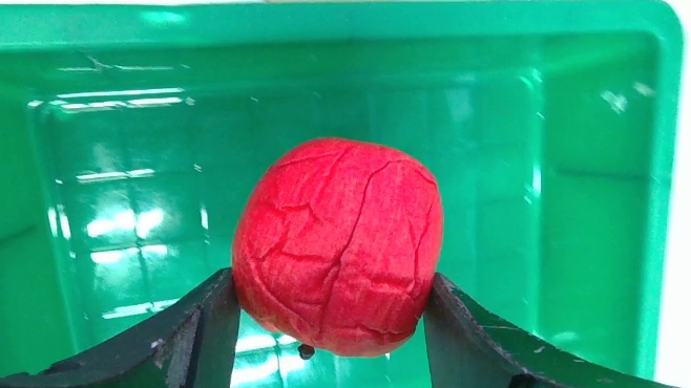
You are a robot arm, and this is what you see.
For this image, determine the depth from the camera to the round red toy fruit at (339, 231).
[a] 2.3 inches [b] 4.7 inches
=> [b] 4.7 inches
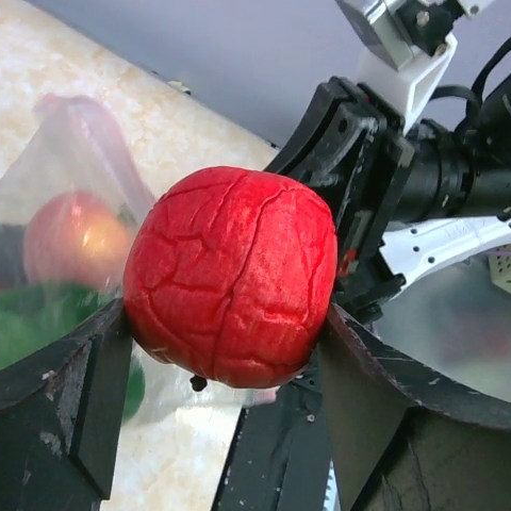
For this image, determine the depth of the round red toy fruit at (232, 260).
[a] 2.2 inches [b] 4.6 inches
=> [b] 4.6 inches
